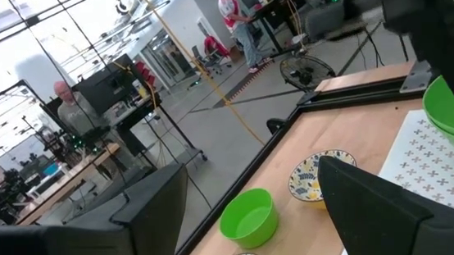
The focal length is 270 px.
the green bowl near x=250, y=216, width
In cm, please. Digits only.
11.6

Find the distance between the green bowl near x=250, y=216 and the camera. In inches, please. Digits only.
22.0

